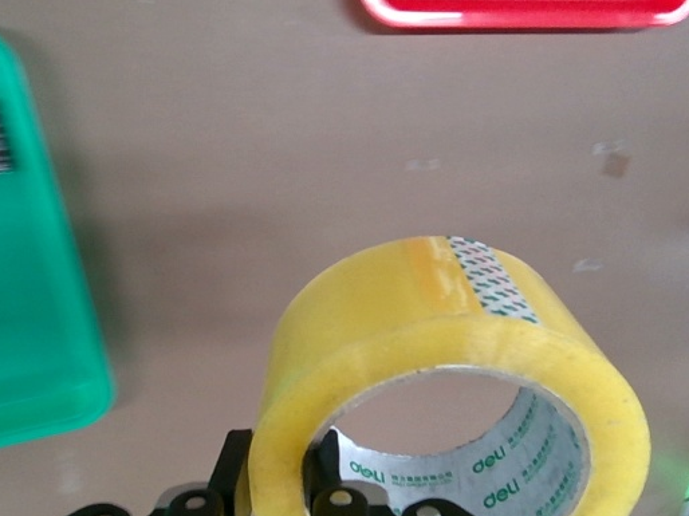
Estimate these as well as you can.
Question: Camera-to-pixel x=550, y=233 range?
Answer: roughly 57.1 cm

Question: I'm trying to figure out if pixel x=536, y=480 or the tape @ x=420, y=318 is closer to the camera. Which?
Answer: the tape @ x=420, y=318

Question: 81 cm: is pixel x=542, y=12 farther than that from the camera?
Answer: no

Question: delta depth pixel x=251, y=247 vs pixel x=63, y=3?
Answer: roughly 10.5 cm

Question: camera to pixel x=89, y=208 distance pls
Answer: roughly 41.5 cm

Question: Say the depth of pixel x=174, y=48.
Answer: roughly 39.8 cm

Question: For the log: distance between pixel x=251, y=247 and the tape @ x=420, y=318?
Answer: roughly 36.2 cm

Question: Measure the straight-line distance from pixel x=542, y=12 to pixel x=89, y=208.
Answer: roughly 42.5 cm

